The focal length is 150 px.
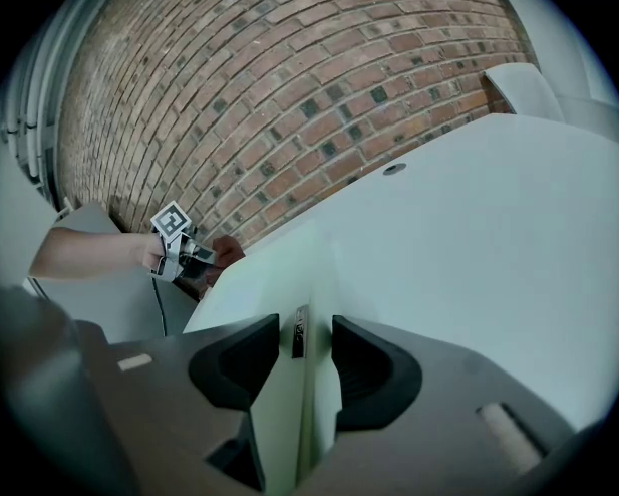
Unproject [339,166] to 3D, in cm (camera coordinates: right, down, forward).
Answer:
(8.6, -23.3, 39.6)

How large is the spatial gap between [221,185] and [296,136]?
282mm

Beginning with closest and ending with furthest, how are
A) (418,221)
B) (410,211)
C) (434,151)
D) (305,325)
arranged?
(305,325) < (418,221) < (410,211) < (434,151)

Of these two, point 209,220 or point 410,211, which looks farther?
point 209,220

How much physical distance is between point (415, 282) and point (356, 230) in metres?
0.134

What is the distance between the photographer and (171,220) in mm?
241

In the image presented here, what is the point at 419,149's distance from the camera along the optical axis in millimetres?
309

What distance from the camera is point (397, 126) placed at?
31.4cm

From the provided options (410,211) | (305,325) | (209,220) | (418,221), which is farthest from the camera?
(209,220)

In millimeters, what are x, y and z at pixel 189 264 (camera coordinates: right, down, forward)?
(-284, 41, 302)

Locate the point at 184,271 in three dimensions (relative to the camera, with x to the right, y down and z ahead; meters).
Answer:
(-0.296, 0.057, 0.297)

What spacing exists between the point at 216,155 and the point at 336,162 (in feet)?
1.187

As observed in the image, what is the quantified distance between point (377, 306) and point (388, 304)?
0.43 inches

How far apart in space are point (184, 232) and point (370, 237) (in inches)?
13.98

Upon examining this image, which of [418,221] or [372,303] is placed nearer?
[372,303]

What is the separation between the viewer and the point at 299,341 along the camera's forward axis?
0.315 feet

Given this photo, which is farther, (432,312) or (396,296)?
(396,296)

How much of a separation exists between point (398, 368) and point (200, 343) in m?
0.076

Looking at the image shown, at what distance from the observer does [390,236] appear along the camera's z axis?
0.189 metres

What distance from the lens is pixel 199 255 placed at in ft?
0.927

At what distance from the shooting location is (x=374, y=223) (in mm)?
228

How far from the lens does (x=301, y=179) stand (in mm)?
422

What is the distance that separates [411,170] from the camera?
0.869ft
